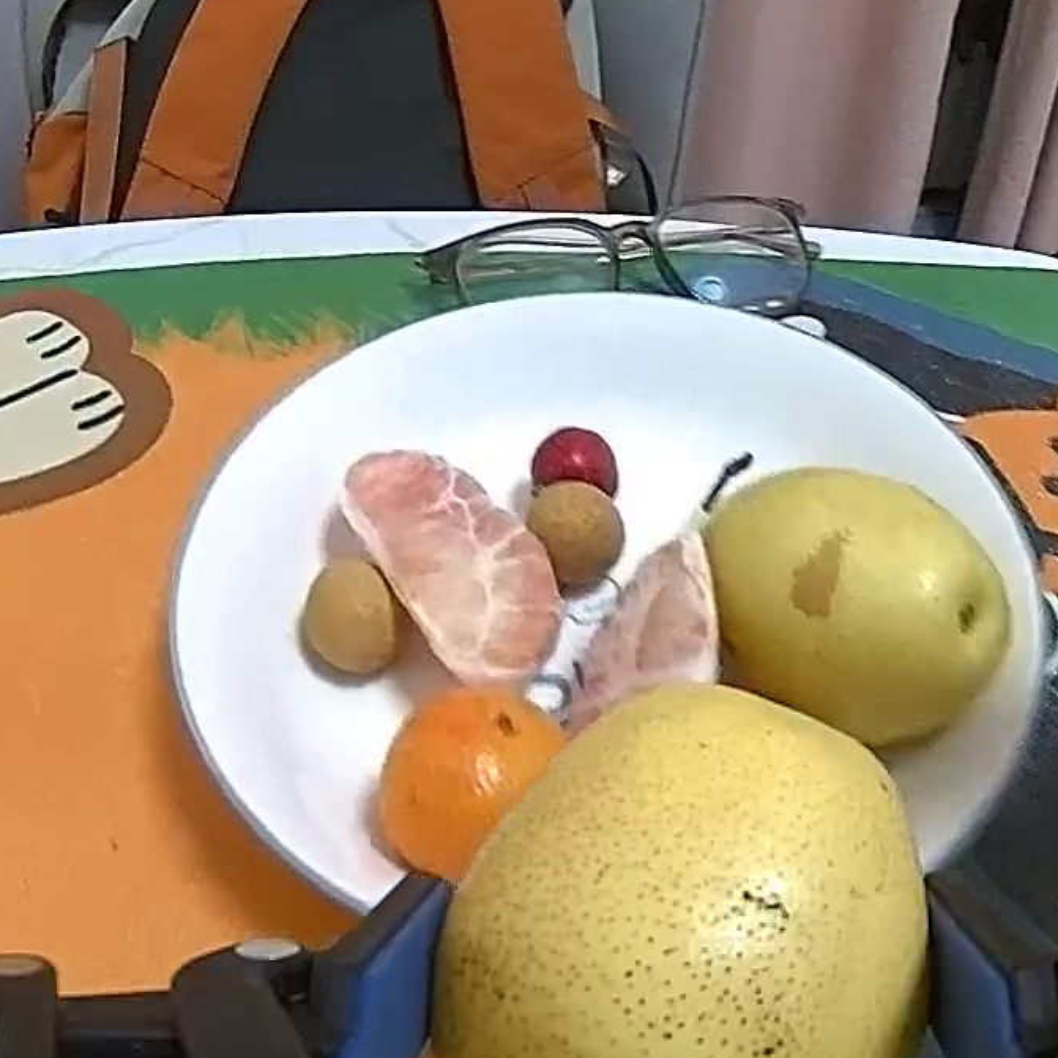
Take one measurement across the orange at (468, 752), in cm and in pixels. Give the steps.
Actual size ≈ 4.2 cm
Opposite edges: (392, 852), (516, 691)
Size in pixels = √((516 − 392)² + (852 − 691)²) = 203 px
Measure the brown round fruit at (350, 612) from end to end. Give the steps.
Actual size ≈ 2.8 cm
Opposite edges: (350, 558), (350, 675)
Size in pixels = 675 − 558 = 117 px
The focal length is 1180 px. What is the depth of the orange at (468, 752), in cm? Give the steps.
Distance from the camera = focal length × actual size / size in pixels = 1180 × 4.2 / 203 = 24.4 cm
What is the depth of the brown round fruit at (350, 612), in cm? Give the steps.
Distance from the camera = focal length × actual size / size in pixels = 1180 × 2.8 / 117 = 28.2 cm
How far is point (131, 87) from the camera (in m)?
0.575
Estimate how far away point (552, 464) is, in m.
0.305
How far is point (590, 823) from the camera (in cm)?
13.0
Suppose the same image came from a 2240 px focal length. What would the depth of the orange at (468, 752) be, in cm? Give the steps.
Distance from the camera = focal length × actual size / size in pixels = 2240 × 4.2 / 203 = 46.3 cm
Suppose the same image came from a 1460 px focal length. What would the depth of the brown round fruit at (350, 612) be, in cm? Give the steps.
Distance from the camera = focal length × actual size / size in pixels = 1460 × 2.8 / 117 = 34.9 cm
